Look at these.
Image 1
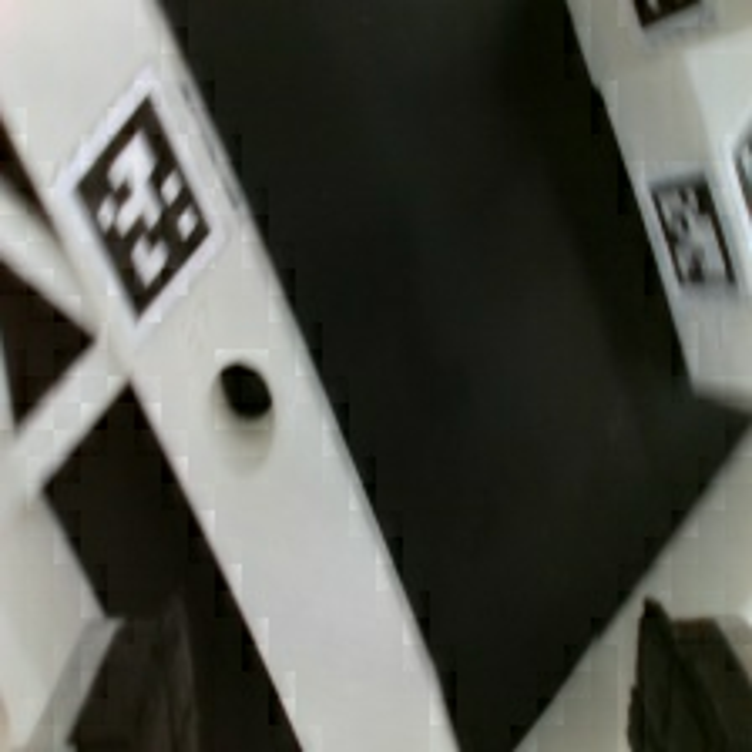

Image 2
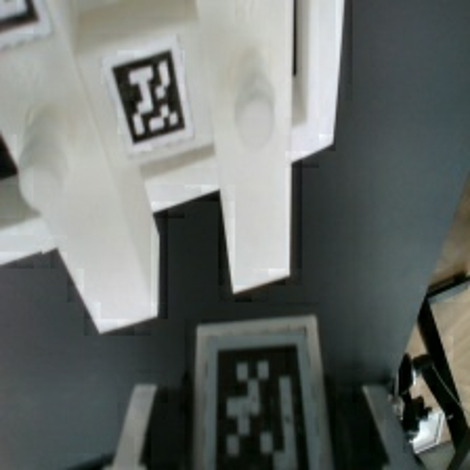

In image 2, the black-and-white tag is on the left.
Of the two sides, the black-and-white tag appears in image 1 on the right.
